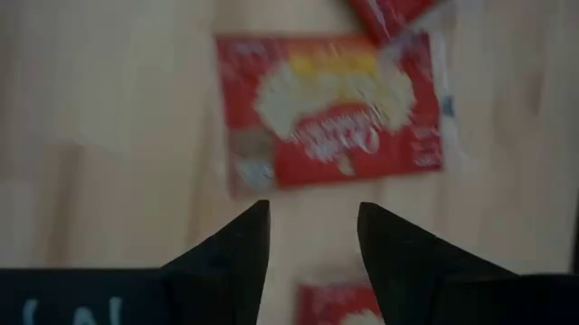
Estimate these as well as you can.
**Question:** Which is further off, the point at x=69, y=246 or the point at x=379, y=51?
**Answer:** The point at x=379, y=51

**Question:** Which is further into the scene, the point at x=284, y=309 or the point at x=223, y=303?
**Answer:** The point at x=284, y=309

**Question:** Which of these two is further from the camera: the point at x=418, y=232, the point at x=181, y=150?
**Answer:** The point at x=181, y=150

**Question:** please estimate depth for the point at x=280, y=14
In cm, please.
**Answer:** Roughly 20.8 centimetres

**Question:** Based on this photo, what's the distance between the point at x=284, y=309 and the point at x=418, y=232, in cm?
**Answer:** Roughly 16.5 centimetres

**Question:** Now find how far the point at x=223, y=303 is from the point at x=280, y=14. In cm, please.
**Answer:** Roughly 20.4 centimetres

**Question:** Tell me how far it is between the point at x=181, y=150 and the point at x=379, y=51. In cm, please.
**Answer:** Roughly 15.7 centimetres

